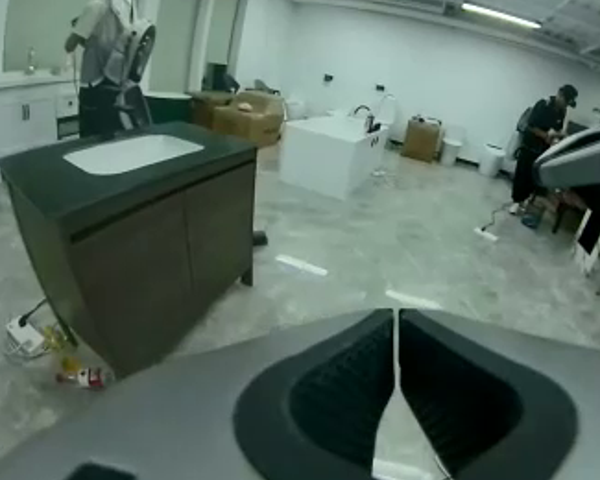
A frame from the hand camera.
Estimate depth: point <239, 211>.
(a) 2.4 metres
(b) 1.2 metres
b
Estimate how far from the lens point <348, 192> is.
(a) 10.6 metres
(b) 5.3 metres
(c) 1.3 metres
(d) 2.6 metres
d
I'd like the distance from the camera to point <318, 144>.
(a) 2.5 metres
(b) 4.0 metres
a
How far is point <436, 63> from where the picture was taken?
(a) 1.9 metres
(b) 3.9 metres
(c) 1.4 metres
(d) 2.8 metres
b
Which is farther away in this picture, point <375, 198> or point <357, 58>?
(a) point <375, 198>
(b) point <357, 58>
b
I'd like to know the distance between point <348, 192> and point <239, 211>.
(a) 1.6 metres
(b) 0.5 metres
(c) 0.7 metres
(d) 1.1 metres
a
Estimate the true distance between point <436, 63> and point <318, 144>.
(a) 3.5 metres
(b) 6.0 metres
a
